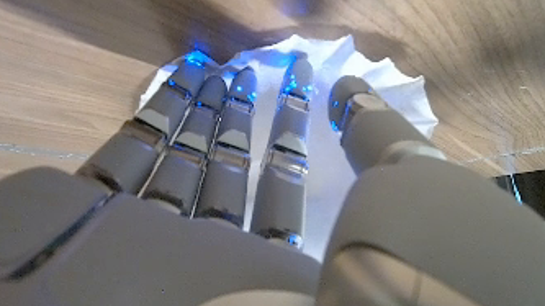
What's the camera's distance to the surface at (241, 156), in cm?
The surface at (241, 156) lies at roughly 12.2 cm from the camera.
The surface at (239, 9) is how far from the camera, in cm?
The estimated depth of the surface at (239, 9) from the camera is 13.9 cm.
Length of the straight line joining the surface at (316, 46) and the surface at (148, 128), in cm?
The surface at (148, 128) lies at a distance from the surface at (316, 46) of about 9.2 cm.
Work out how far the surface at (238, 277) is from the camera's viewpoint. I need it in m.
The surface at (238, 277) is at a depth of 0.061 m.
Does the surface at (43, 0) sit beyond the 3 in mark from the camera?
yes
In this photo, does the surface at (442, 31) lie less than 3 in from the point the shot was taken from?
no
